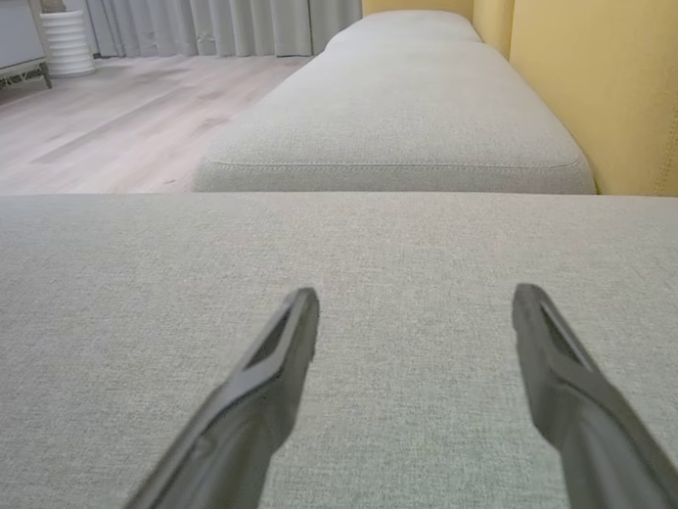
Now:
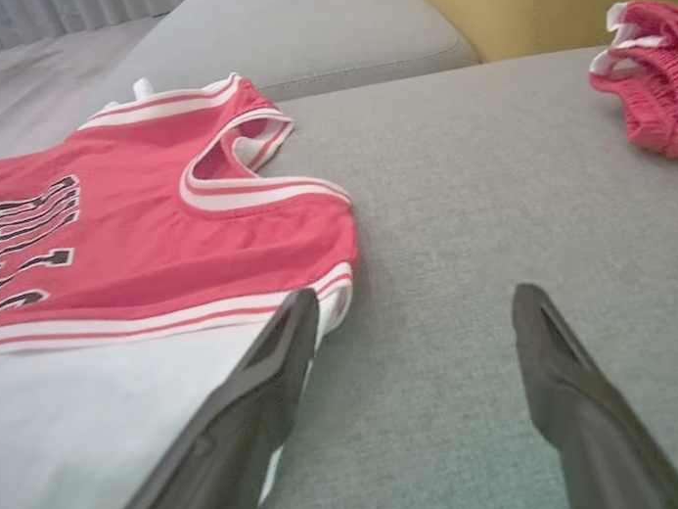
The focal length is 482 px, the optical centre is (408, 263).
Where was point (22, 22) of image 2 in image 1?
[162, 37]
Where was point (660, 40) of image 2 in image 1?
out of view
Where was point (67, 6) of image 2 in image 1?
[205, 32]
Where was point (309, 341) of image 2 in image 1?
on the gripper
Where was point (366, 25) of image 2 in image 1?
[490, 124]
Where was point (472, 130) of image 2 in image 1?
[614, 285]
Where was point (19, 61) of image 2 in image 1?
[151, 70]
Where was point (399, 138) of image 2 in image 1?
[536, 275]
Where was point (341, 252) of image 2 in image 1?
hidden
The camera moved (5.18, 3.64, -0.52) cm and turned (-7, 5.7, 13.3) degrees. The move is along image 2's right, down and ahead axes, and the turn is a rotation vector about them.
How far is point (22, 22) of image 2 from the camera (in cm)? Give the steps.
In image 1: (162, 37)
Lens distortion: too large to triangulate
Estimated depth ≈ 309.4 cm
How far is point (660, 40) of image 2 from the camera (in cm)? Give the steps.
In image 1: out of view, so can't triangulate
Estimated depth ≈ 26.0 cm
